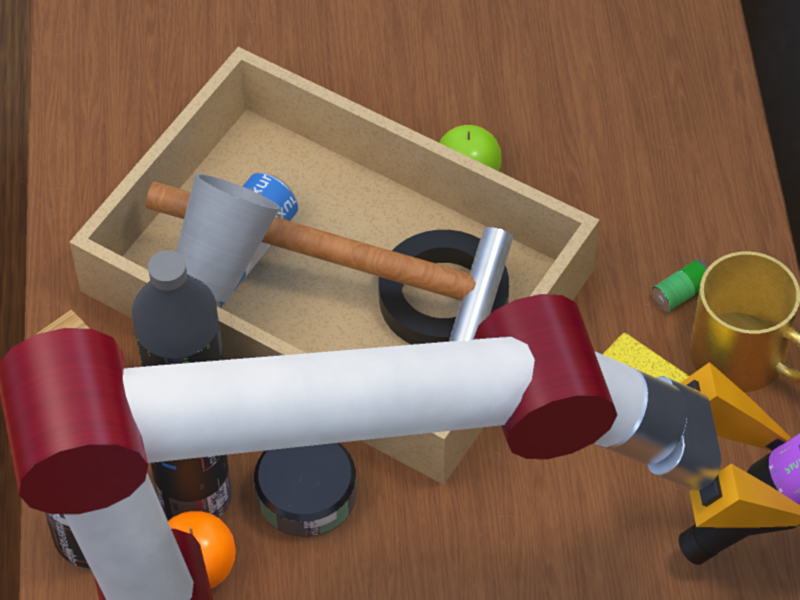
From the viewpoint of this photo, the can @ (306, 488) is 1.85 m away.
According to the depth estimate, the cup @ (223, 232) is 1.88 m from the camera.
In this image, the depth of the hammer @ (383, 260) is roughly 1.94 m.
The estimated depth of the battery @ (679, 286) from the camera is 1.97 m.
